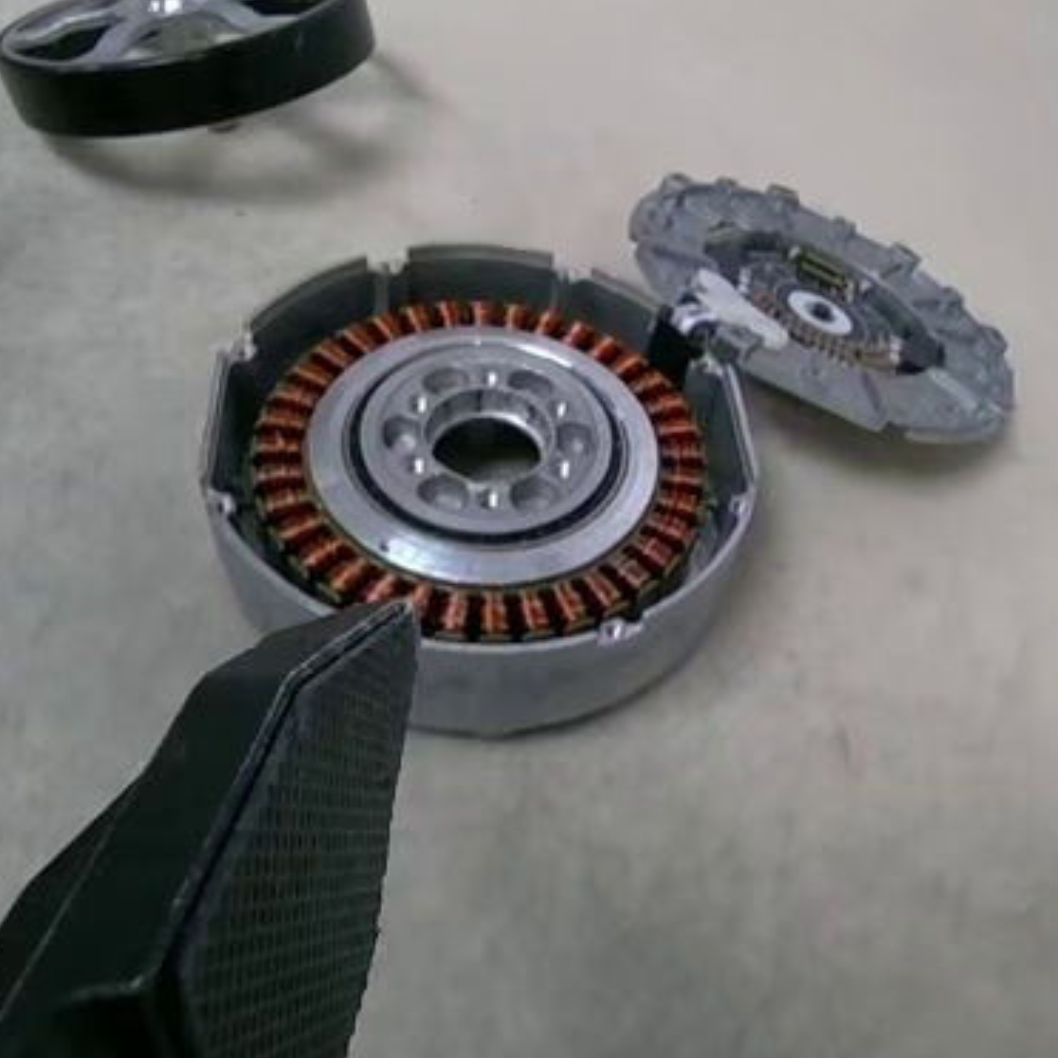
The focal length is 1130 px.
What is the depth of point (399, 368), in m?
0.192
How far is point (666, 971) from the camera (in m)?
0.158
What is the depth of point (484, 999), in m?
0.151
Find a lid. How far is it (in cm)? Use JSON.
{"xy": [820, 337], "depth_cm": 22.7}
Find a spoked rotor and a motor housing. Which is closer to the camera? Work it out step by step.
Spoked rotor: pixel (186, 41), depth ≈ 22.7 cm
Motor housing: pixel (482, 487), depth ≈ 17.6 cm
Comparison: 17.6 < 22.7
Closer to the camera: motor housing
